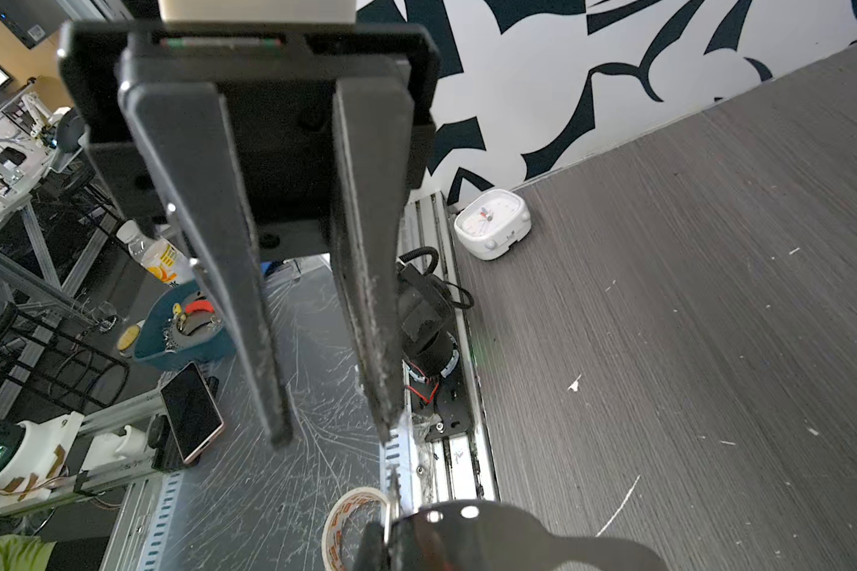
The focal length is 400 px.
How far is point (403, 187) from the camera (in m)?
0.104
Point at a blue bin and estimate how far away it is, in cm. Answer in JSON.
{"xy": [152, 353], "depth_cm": 75.8}
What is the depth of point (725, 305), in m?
0.404
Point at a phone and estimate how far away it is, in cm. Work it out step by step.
Position in the image: (192, 410)
Endpoints: (169, 421), (214, 403)
Apparent size = sqrt((214 - 169)^2 + (421 - 403)^2) = 48 px
True size ≈ 8.0 cm
Distance = focal length * true size / apparent size = 400 * 8.0 / 48 = 66.7 cm
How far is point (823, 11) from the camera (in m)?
0.530
